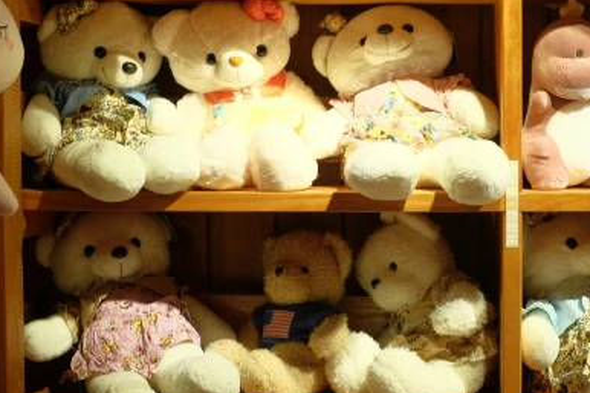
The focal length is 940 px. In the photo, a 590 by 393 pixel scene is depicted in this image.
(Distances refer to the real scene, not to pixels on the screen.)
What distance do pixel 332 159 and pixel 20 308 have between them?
59 centimetres

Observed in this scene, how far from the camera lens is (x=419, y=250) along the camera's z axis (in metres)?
1.64

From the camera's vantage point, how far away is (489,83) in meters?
1.77

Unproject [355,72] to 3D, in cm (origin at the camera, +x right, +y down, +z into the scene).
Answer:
(11, -22, 163)

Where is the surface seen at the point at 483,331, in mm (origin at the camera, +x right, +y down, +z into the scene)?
(321, 229, 1584)

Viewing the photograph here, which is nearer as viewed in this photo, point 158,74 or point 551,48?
point 551,48

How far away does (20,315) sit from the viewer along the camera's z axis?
5.35 feet

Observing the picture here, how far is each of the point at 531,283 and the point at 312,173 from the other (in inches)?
17.4

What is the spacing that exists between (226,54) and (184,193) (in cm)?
25

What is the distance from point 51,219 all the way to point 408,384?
0.72m

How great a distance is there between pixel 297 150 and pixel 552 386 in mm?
579

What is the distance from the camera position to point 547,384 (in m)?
1.55

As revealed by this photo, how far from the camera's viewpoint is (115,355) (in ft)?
5.27

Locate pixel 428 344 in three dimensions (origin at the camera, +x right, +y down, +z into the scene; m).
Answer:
(0.23, 0.25, 1.61)

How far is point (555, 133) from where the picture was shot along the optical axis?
152 centimetres

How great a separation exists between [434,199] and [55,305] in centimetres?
71

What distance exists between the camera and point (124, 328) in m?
1.62

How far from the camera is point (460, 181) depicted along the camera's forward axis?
4.57 feet

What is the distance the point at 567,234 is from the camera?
5.27 feet
